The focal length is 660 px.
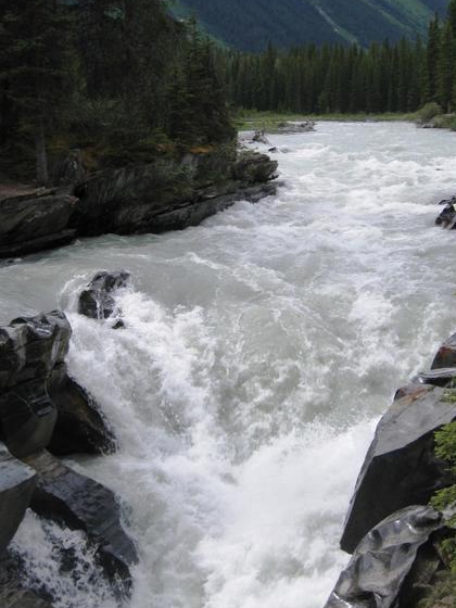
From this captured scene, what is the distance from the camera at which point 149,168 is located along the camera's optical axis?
83.0 feet

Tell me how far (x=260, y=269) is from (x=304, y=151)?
3275 cm

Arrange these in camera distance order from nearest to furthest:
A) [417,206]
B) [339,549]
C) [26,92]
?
[339,549] → [26,92] → [417,206]

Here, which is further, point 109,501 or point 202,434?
point 202,434

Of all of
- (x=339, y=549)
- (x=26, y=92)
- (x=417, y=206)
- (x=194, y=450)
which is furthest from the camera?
(x=417, y=206)

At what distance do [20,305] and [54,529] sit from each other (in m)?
6.91

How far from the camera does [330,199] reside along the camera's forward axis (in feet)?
104

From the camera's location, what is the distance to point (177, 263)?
20.9 m

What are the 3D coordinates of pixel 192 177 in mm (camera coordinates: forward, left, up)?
(27771, 1500, 5392)

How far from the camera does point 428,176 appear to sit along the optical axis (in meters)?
34.3

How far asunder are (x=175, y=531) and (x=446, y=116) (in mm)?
66342

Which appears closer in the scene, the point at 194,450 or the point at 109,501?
the point at 109,501

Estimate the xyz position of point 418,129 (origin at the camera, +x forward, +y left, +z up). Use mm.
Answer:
(67885, -19834, 18136)

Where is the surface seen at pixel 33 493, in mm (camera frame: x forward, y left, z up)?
(10962, 3142, -3025)

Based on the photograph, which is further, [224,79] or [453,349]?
[224,79]

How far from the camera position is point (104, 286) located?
17.6 metres

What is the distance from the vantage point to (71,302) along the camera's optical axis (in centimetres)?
1707

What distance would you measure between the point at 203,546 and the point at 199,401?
3.59 meters

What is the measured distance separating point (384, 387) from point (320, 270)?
6.31 m

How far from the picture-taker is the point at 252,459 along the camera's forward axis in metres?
13.9

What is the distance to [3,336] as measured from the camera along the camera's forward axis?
12.3 metres

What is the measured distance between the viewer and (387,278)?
19.4m

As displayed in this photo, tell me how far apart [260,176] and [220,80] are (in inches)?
199
